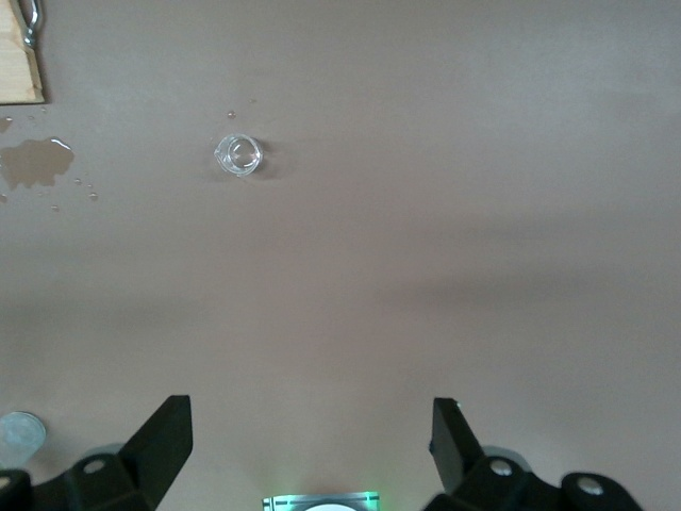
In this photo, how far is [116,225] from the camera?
1.822 ft

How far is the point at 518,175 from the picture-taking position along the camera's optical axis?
55.9cm

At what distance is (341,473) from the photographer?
2.240ft

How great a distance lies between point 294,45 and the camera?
0.50 metres

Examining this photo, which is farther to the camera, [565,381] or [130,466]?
[565,381]

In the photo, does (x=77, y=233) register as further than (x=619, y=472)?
No

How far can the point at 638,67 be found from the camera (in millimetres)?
527

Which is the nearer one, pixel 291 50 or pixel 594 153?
pixel 291 50

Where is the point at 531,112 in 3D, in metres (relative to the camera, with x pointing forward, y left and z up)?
(0.536, -0.247, 0.190)

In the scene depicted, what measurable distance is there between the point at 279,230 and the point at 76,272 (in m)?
0.29

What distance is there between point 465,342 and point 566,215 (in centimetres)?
23.3

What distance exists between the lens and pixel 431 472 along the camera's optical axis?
27.14 inches

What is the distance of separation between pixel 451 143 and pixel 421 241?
13.7cm

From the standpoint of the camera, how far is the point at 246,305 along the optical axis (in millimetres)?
594

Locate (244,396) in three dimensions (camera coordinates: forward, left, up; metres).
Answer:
(0.635, 0.153, -0.215)

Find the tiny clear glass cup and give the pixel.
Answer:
(239, 157)

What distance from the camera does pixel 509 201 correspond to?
568mm

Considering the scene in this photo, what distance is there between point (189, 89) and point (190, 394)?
0.44 m
